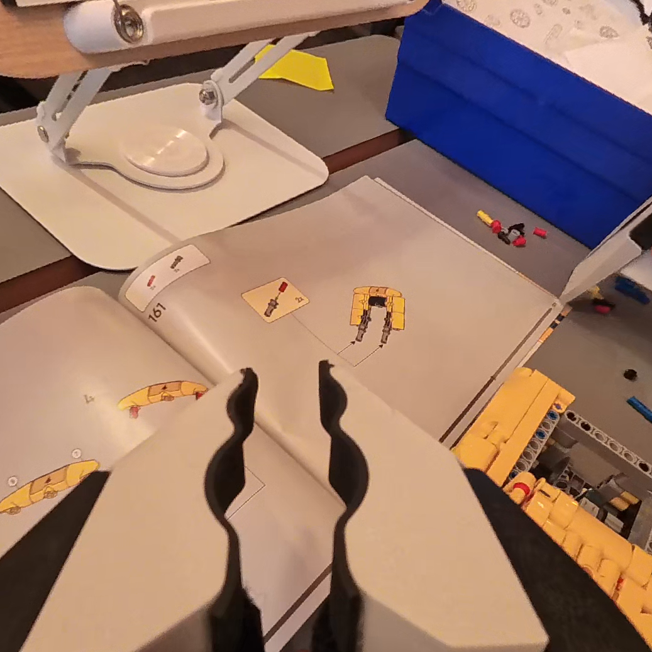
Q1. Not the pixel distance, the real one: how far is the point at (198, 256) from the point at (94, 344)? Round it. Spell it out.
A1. nine centimetres

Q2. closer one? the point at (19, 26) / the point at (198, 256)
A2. the point at (19, 26)

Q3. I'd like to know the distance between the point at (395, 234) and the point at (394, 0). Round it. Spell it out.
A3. fourteen centimetres

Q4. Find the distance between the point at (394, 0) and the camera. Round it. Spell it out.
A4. thirty-two centimetres

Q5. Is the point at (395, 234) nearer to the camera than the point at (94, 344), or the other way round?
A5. the point at (94, 344)

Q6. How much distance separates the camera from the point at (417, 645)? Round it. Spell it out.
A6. six centimetres

